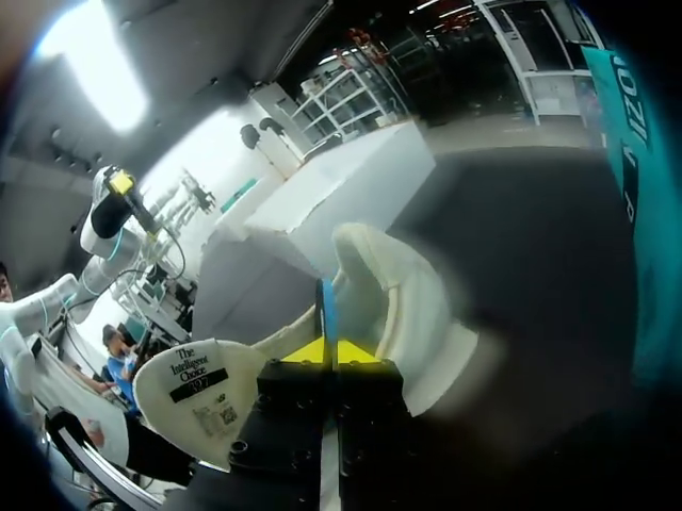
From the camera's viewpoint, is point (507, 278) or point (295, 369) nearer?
point (295, 369)

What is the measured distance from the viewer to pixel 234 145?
381.8 centimetres

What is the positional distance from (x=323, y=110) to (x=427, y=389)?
4374mm

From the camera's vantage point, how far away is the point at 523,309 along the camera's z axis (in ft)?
0.40

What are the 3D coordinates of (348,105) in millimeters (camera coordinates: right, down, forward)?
(262, -2702, 3314)

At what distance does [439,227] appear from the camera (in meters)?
0.25

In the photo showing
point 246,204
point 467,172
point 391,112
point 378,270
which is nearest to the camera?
point 378,270

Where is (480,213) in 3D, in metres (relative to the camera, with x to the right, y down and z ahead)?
(0.169, -0.052, 0.218)

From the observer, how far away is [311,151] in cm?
149.5

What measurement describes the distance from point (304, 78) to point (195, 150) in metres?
2.78

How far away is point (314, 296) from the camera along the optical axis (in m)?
0.31

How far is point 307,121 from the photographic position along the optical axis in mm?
4269

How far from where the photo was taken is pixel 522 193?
7.35 inches

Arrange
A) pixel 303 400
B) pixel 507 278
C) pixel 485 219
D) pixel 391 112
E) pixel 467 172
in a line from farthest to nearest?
pixel 391 112 → pixel 467 172 → pixel 485 219 → pixel 507 278 → pixel 303 400

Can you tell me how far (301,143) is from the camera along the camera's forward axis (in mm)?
4394

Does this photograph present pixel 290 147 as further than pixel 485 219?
Yes

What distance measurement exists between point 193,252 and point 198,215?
70.1 cm

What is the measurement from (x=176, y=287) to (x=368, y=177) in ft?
12.78

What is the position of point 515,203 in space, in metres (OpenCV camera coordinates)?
(0.205, -0.062, 0.188)

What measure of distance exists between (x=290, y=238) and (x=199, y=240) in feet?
13.83

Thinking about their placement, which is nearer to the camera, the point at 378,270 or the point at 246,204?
the point at 378,270

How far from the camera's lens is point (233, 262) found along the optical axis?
78.1 cm

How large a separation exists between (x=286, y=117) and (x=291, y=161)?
41.43 inches
